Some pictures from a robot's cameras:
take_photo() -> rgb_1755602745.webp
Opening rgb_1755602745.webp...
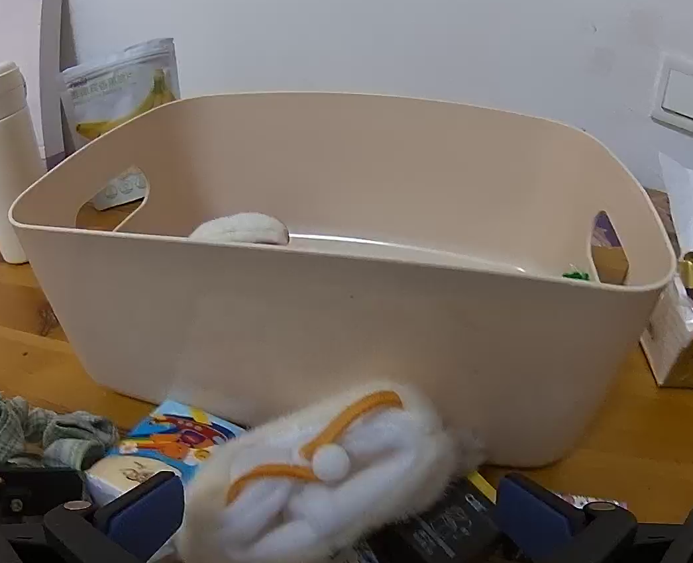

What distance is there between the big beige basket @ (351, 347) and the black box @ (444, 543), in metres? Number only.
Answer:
0.079
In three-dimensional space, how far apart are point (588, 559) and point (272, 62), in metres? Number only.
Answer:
0.620
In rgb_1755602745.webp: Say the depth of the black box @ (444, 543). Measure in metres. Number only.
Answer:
0.156
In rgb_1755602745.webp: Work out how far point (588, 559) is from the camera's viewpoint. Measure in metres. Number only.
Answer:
0.064
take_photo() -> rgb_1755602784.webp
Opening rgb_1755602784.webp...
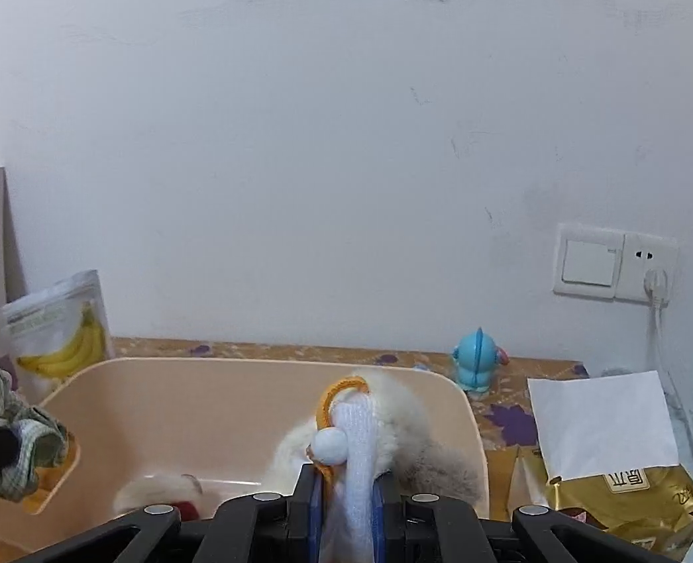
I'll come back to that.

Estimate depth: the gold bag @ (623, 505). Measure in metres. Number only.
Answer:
0.265
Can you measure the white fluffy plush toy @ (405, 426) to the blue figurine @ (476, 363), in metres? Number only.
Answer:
0.401
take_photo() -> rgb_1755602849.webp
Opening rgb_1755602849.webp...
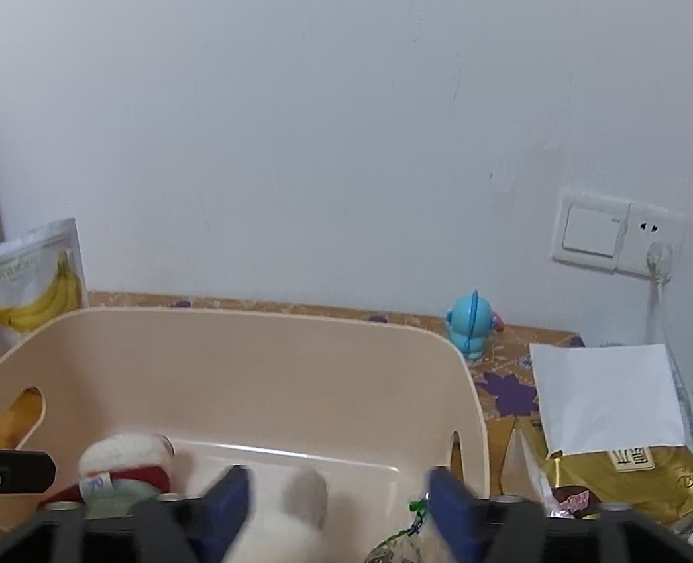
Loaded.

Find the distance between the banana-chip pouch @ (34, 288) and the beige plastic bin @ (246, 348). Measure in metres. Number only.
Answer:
0.258
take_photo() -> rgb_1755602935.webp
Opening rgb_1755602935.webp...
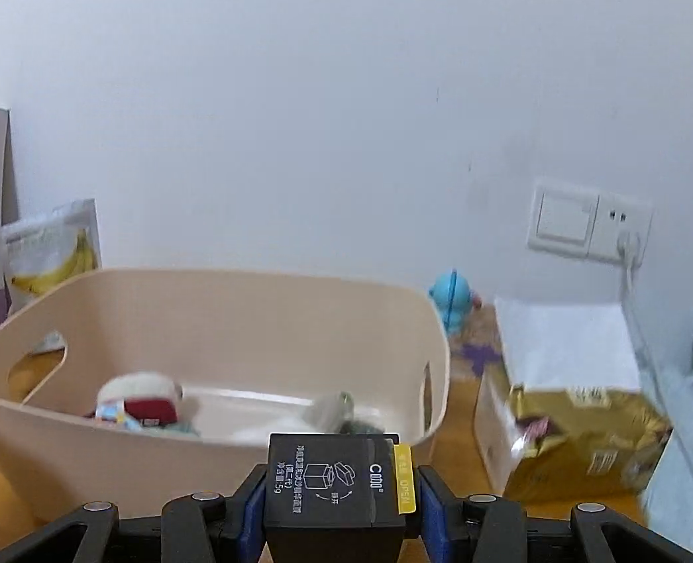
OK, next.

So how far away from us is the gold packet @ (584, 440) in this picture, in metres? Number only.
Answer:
0.291
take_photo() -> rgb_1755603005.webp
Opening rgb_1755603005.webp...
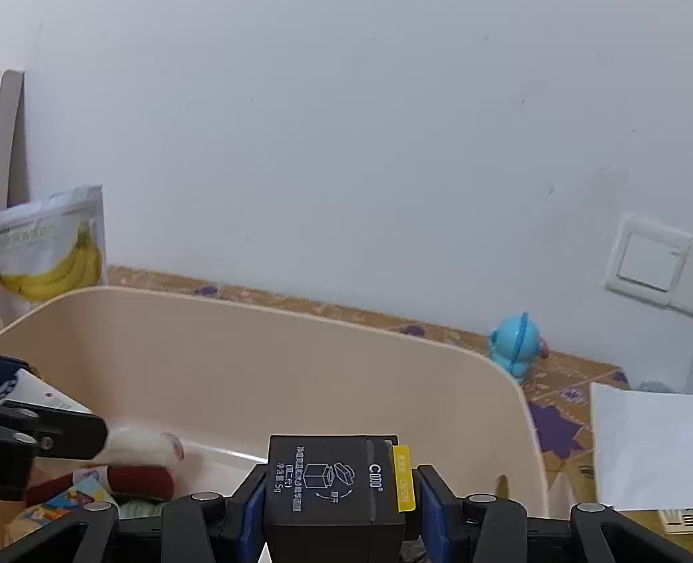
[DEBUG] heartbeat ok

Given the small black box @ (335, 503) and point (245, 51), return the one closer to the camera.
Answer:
small black box @ (335, 503)
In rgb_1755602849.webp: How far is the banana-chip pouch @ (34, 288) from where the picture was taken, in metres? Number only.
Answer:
0.421
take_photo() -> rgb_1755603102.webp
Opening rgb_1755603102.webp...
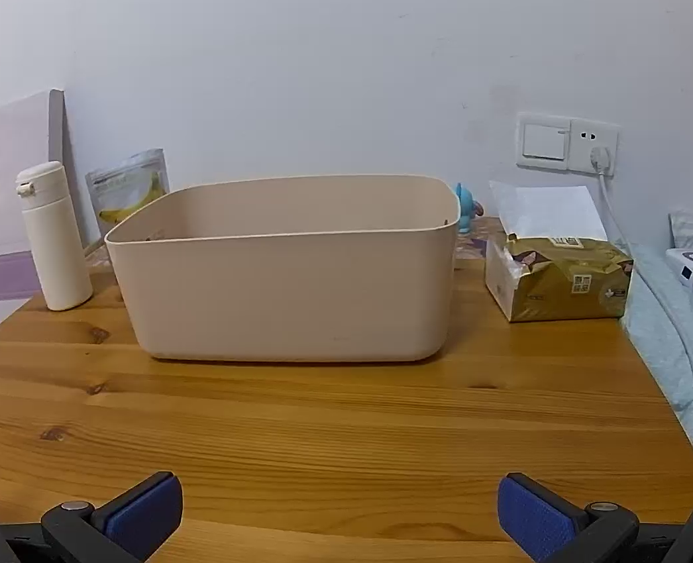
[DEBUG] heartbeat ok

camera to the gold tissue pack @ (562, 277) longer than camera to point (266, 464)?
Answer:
yes
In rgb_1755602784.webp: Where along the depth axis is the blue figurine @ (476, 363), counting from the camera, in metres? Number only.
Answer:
0.509
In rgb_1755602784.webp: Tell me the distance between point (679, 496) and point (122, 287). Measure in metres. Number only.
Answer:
0.696
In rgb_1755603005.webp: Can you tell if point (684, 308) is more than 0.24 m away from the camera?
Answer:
yes
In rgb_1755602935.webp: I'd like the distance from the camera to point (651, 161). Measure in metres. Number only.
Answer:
0.553
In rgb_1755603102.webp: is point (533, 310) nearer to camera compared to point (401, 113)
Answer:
yes
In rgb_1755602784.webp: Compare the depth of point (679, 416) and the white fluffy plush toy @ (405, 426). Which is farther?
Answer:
point (679, 416)
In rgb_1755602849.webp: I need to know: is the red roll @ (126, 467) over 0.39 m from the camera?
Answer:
no
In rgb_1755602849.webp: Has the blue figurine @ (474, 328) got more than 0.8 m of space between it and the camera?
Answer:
no
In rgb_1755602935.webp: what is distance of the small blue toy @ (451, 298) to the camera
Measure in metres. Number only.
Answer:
0.541
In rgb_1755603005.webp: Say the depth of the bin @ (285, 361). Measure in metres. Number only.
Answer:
0.301
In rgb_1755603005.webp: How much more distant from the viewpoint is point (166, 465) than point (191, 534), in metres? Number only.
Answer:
0.198
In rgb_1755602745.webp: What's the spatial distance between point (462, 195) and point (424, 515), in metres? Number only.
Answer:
0.228
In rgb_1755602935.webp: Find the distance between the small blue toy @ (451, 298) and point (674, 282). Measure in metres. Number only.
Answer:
0.361
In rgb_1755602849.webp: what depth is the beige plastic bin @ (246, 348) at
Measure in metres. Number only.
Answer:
0.337
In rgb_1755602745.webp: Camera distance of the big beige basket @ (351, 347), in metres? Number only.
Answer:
0.171
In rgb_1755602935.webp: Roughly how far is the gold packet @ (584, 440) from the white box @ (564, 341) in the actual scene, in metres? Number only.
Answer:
0.094
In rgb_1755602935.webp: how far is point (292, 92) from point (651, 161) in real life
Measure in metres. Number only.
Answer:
0.470
